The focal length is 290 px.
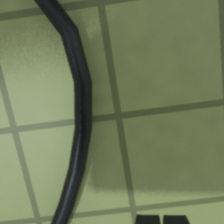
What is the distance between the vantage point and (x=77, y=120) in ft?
0.349

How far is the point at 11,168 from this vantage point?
0.395ft

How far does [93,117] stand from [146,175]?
0.032 metres

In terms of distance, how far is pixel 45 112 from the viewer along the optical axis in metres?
0.113

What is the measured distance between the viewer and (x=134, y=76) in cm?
10.7

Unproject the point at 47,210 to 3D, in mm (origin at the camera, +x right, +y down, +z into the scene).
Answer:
(-28, 42, 125)

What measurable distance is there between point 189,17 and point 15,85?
0.068 metres

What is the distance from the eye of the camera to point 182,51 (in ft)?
0.337

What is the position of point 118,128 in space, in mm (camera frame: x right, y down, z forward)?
(3, 6, 112)

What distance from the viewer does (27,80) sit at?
0.110 meters

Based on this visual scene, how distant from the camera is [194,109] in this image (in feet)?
0.354

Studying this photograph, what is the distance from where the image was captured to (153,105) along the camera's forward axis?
0.357 ft

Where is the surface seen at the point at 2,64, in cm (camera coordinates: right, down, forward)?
(-4.0, -1.7, 10.9)

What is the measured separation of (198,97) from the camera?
0.107 m
